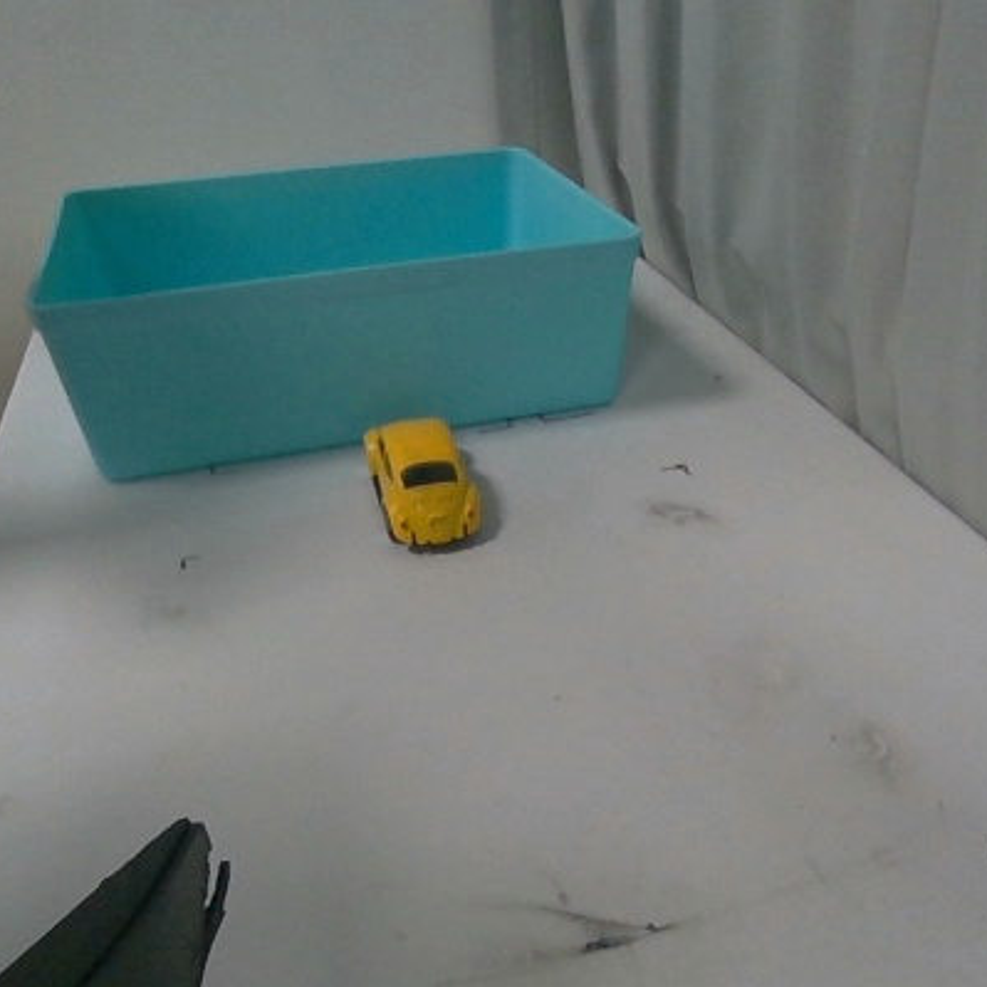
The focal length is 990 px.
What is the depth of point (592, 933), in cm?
30.2
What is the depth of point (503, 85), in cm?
83.7
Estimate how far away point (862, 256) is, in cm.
49.3
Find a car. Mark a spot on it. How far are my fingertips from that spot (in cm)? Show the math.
Where the fingertips would meet: pixel (565, 827), depth ≈ 10.0 cm
Car: pixel (429, 500), depth ≈ 47.7 cm
Ahead = object depth − fingertip depth = 47.7 − 10.0 = 37.7 cm
Right of the fingertips ≈ -3.6 cm
Down from the fingertips ≈ -7.3 cm
Straight-line distance = √(ahead² + right² + down²) = √(37.7² + (-3.6)² + (-7.3)²) = 38.6 cm
